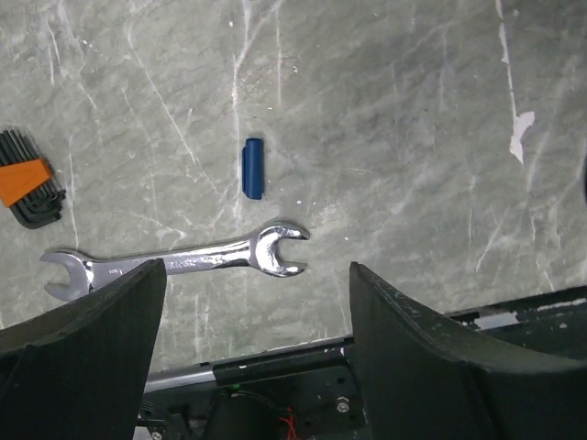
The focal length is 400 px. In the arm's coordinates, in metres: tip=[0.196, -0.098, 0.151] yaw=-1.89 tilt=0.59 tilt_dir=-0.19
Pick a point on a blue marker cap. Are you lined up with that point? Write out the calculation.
Blue marker cap: at (253, 144)
Spot straight below the gripper: (283, 187)
Error right in the image ≈ -0.020 m
Error up in the image ≈ 0.031 m
Image right, in the arm's axes = (cos(yaw), sin(yaw)) = (cos(-1.89), sin(-1.89)) = (-0.314, -0.949)
Image up, in the arm's axes = (-sin(yaw), cos(yaw)) = (0.949, -0.314)
Move = error right × image right + error up × image up = -0.020 × (-0.314, -0.949) + 0.031 × (0.949, -0.314) = (0.036, 0.009) m
New position = tip + move = (0.196, -0.098) + (0.036, 0.009) = (0.232, -0.089) m
Distance to move = √(0.036² + 0.009²) = 0.037 m
Lined up (within 0.02 m)? 0.037 ≥ 0.02, so no
